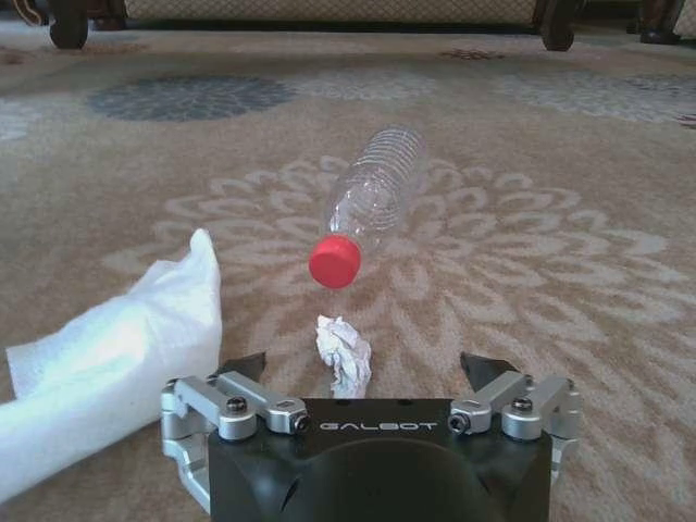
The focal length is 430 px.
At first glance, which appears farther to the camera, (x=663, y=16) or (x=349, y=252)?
(x=663, y=16)

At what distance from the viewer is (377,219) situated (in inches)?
11.98

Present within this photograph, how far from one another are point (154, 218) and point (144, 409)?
0.232 metres

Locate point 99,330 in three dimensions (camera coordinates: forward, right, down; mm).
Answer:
(227, -131, 36)

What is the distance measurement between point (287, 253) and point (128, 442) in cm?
17.5

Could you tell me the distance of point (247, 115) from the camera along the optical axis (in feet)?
2.182

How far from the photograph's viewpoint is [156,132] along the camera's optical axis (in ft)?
1.932

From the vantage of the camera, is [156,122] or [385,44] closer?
[156,122]

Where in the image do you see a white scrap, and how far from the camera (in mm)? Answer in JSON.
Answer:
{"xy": [344, 353], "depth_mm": 224}

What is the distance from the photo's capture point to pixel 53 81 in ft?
2.811

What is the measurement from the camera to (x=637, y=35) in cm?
176.9

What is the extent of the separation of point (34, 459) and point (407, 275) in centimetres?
23.4

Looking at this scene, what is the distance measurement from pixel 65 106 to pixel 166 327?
0.678m

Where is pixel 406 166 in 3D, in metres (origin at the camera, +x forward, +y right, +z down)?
(0.348, 0.052, -0.079)

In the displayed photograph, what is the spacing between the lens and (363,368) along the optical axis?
0.225 meters

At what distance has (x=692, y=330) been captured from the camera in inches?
10.56

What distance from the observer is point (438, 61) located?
3.708ft

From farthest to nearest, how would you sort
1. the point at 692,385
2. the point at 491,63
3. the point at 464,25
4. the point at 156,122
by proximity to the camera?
the point at 464,25 → the point at 491,63 → the point at 156,122 → the point at 692,385
